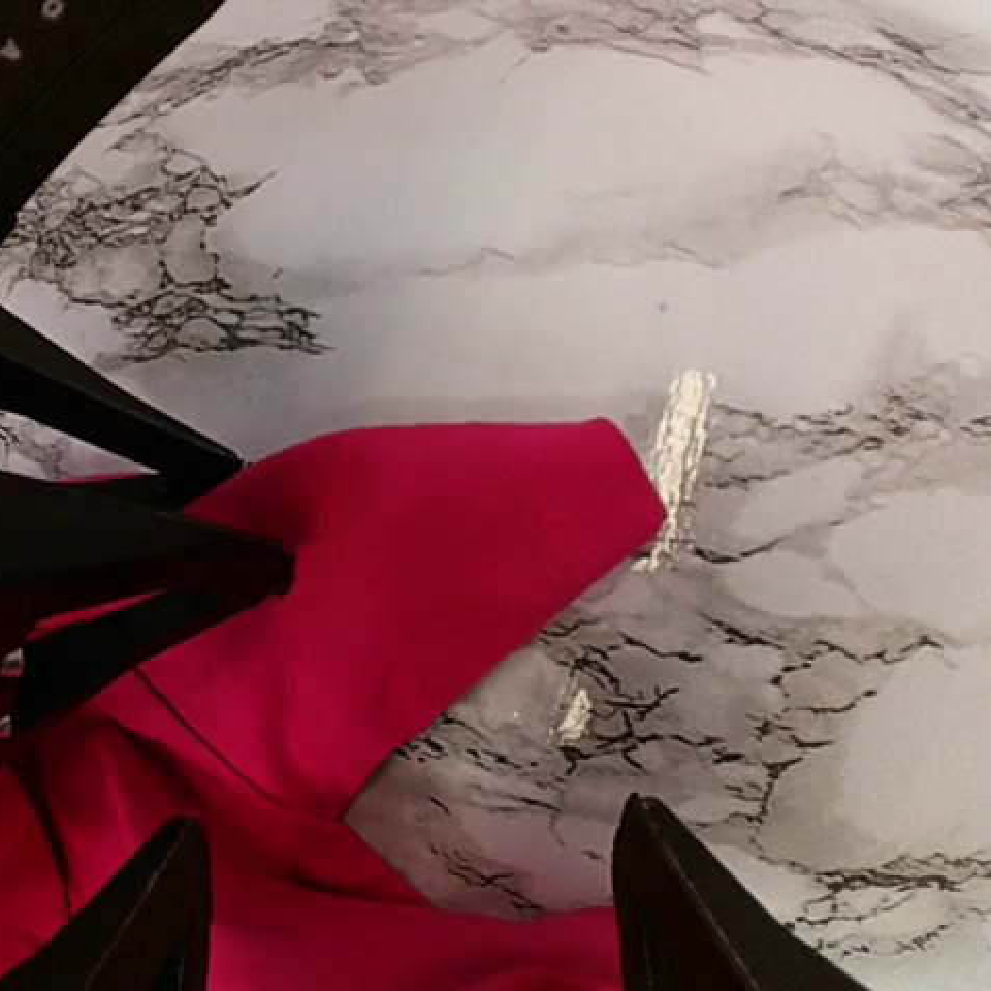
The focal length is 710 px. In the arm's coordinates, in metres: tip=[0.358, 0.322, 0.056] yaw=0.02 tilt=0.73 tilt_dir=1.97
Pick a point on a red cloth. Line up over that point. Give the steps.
Red cloth: pixel (440, 541)
Going straight down, the gripper lands at: (476, 788)
Gap right in the image ≈ -0.002 m
Gap up in the image ≈ 0.050 m
Image right, in the arm's axes = (cos(yaw), sin(yaw)) = (cos(0.02), sin(0.02)) = (1.000, 0.020)
Image up, in the arm's axes = (-sin(yaw), cos(yaw)) = (-0.020, 1.000)
Move = gap right * image right + gap up * image up = -0.002 * (1.000, 0.020) + 0.050 * (-0.020, 1.000) = (-0.003, 0.050) m
New position = tip + move = (0.358, 0.322) + (-0.003, 0.050) = (0.355, 0.372) m
Length of the move = sqrt((-0.003)^2 + 0.050^2) = 0.050 m
Already lined up (within 0.02 m)? 0.050 >= 0.02, so no
